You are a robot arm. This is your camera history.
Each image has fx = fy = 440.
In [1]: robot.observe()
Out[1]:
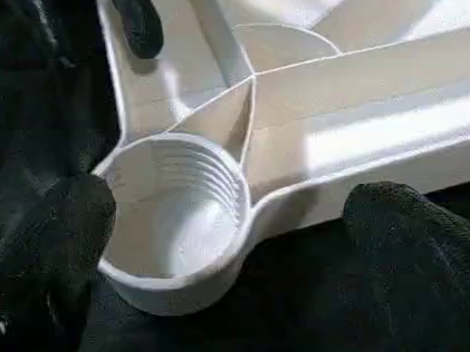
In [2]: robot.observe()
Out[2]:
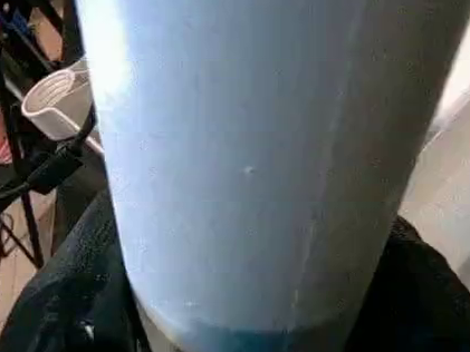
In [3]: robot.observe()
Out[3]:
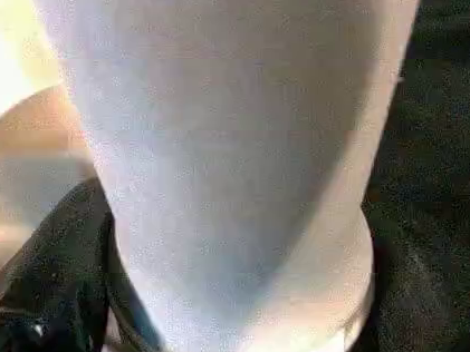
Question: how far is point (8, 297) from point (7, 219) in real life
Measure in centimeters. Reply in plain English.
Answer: About 8 cm.

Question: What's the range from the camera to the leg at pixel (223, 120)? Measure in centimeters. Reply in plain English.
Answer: 5 cm.

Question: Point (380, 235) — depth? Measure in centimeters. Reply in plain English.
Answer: It's about 8 cm away.

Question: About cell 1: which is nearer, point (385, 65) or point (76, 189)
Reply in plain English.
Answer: Point (76, 189) sits closer.

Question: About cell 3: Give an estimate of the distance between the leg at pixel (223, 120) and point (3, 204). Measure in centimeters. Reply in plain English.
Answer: About 12 cm apart.

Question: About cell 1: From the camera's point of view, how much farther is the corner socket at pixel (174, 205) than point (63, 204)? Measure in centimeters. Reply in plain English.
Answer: The gap is 7 cm.

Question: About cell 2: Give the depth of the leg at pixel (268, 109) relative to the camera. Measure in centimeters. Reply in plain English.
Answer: Around 5 cm.

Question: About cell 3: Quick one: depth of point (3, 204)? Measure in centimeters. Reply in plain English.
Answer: Its depth is about 14 cm.

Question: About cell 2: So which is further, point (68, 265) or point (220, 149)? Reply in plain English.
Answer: Point (68, 265) is further.

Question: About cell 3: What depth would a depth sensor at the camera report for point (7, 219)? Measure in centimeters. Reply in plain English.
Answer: It's 14 cm away.

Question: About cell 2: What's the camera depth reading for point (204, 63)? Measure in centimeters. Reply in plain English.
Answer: It's roughly 5 cm from the lens.

